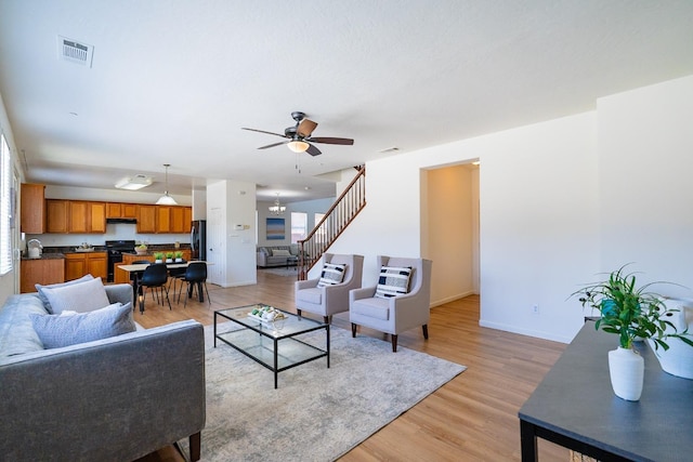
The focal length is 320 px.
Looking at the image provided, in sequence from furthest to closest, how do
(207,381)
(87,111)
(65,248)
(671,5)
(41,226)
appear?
(65,248) → (41,226) → (87,111) → (207,381) → (671,5)

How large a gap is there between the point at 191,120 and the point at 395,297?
125 inches

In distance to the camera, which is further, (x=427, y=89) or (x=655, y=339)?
(x=427, y=89)

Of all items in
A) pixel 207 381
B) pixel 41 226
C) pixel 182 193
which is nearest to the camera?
pixel 207 381

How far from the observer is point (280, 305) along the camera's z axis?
18.8 ft

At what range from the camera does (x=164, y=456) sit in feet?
6.37

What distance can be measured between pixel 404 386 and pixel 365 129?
3.01 m

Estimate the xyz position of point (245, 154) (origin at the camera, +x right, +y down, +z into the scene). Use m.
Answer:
(-1.69, -1.28, 5.39)

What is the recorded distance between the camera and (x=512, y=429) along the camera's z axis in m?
2.16

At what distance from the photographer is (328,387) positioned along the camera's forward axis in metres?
2.71

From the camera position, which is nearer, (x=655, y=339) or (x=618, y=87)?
(x=655, y=339)

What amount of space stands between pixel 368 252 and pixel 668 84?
14.0 feet

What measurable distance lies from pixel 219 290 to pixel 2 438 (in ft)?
20.5

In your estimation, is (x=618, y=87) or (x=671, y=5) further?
(x=618, y=87)

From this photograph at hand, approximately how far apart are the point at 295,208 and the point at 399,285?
10.4 meters

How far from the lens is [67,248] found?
8578 millimetres

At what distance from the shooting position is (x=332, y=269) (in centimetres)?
482

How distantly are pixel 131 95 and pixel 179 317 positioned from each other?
10.7ft

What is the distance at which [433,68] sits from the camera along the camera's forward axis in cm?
266

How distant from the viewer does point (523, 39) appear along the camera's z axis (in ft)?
7.43

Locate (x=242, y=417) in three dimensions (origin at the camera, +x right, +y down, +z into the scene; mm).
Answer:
(-746, 1330, 2303)

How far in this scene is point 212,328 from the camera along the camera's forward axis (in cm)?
439

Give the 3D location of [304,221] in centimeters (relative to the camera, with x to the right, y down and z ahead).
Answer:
(-181, -42, 1400)
